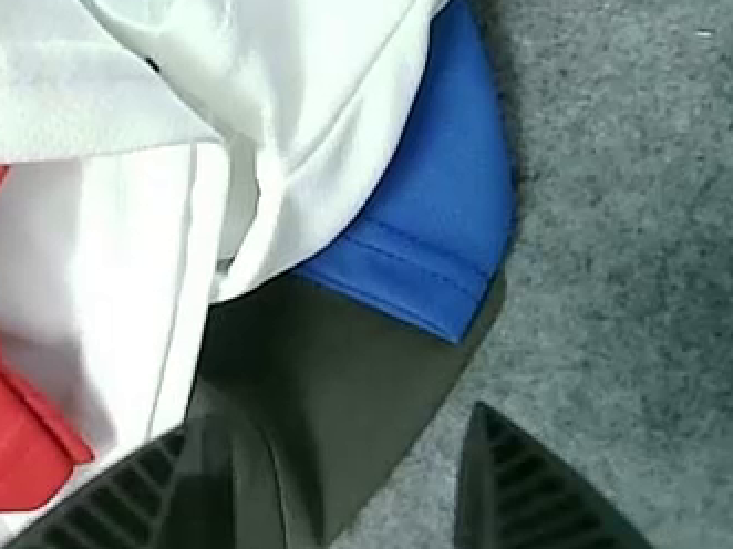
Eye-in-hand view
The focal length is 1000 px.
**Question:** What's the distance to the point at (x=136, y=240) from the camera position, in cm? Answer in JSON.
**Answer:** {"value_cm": 18.5}

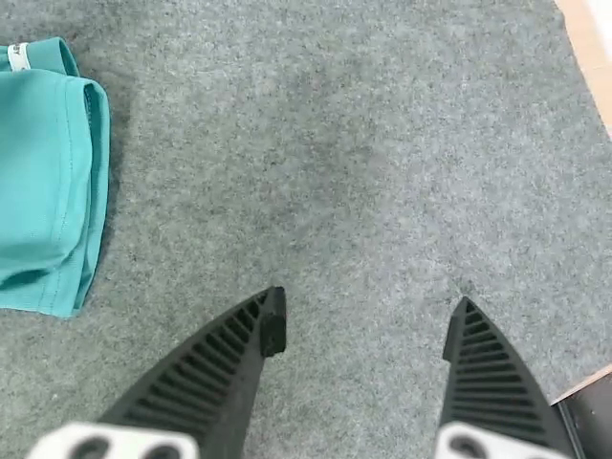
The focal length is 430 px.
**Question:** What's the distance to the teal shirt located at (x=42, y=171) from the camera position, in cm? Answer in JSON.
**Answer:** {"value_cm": 25.2}

